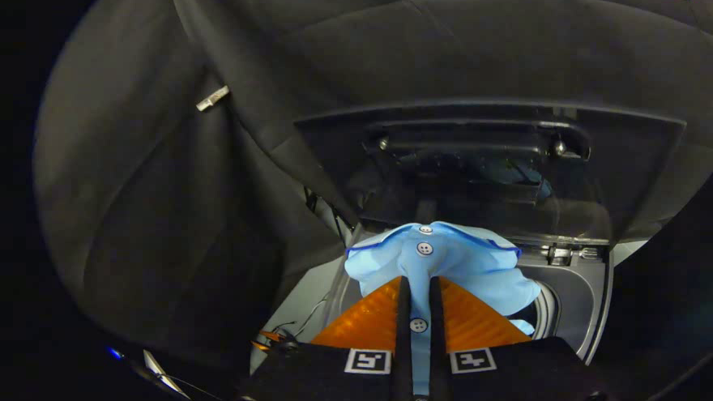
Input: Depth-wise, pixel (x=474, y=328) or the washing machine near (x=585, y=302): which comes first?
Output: pixel (x=474, y=328)
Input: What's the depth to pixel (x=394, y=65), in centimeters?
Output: 48
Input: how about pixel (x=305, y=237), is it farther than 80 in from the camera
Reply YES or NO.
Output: NO
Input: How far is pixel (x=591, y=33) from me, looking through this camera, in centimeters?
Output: 23
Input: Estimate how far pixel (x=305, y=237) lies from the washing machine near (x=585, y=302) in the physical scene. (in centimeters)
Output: 96
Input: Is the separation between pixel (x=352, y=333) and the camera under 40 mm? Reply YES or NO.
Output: NO
